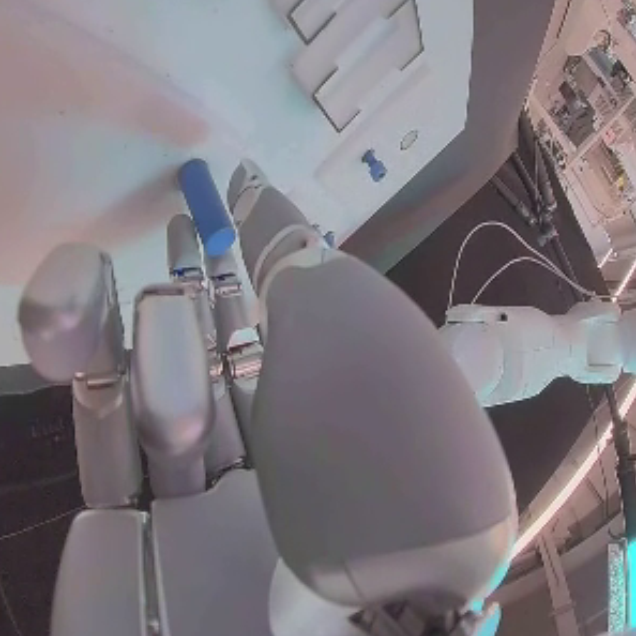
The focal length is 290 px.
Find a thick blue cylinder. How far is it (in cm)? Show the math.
Pixel: (213, 219)
Edges: (188, 160), (225, 252)
Apparent size = sqrt((225 - 188)^2 + (252 - 160)^2) = 99 px
Real size ≈ 4.3 cm
Distance from the camera = focal length * real size / apparent size = 290 * 4.3 / 99 = 12.6 cm
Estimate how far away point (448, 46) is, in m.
0.172
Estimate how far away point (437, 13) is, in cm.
14.2
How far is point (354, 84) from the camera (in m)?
0.140
